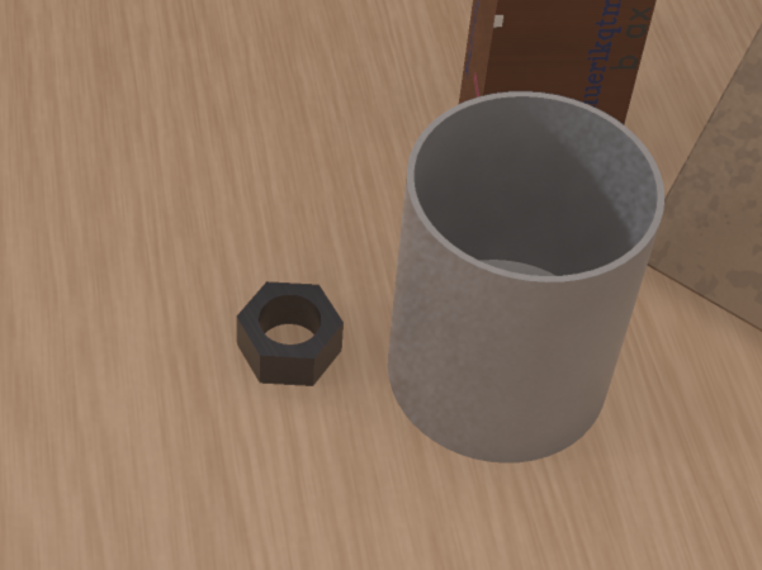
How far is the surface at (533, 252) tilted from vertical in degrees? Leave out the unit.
0
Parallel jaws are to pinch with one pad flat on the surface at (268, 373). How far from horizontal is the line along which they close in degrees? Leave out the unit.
0
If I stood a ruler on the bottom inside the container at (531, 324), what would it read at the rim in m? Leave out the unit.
0.040
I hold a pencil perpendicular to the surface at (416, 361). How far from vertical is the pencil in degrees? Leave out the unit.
90
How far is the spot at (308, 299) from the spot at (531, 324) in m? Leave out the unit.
0.052
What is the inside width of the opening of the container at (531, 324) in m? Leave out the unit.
0.037
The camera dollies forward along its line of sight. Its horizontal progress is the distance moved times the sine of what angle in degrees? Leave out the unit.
39
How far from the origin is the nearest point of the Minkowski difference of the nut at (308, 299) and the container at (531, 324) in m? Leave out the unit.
0.008
